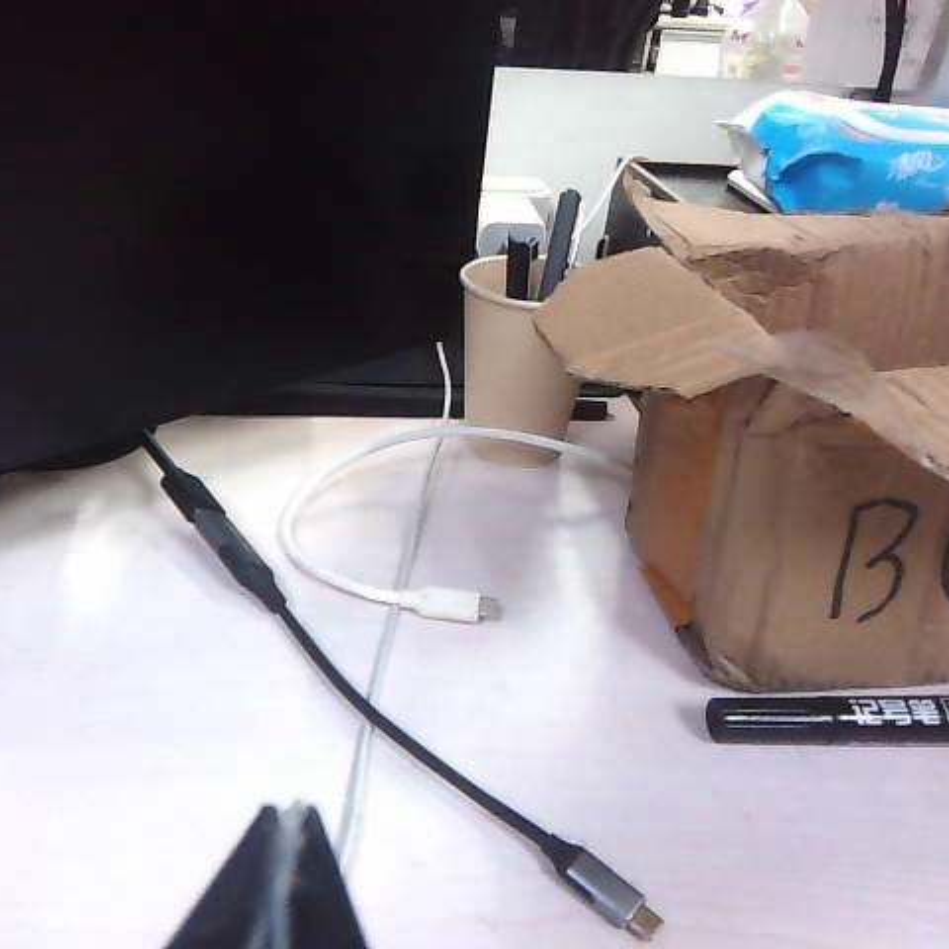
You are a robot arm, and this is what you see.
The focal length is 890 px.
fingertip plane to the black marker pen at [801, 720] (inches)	6.4
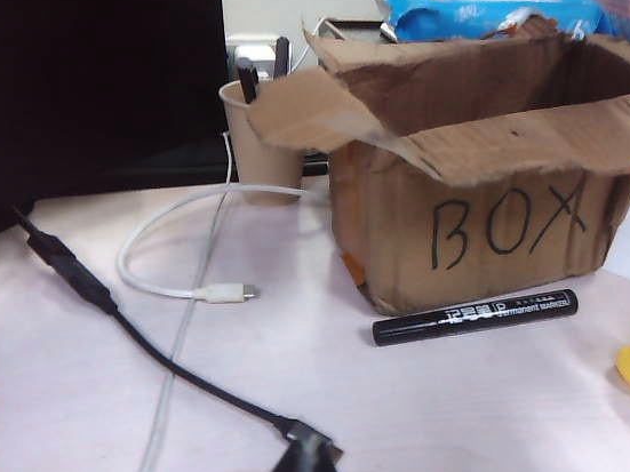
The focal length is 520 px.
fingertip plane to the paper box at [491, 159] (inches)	6.5
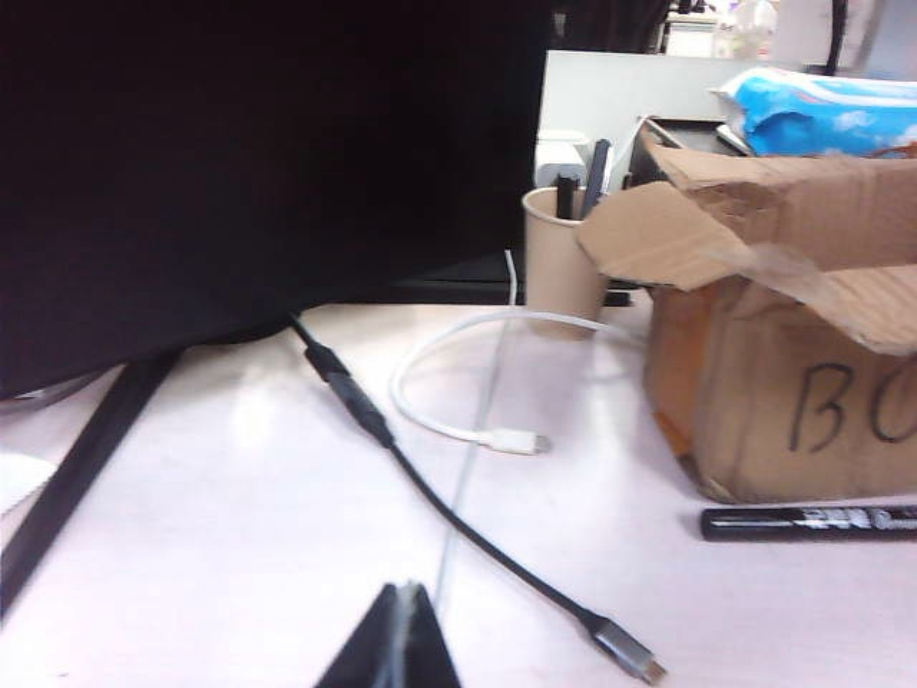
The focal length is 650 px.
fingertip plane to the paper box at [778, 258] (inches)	6.8
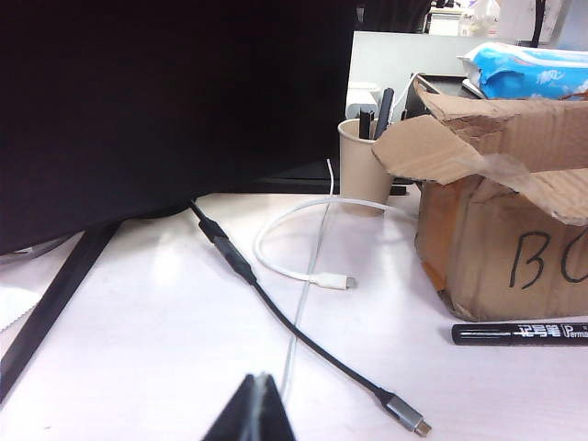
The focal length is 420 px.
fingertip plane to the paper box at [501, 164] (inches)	7.0
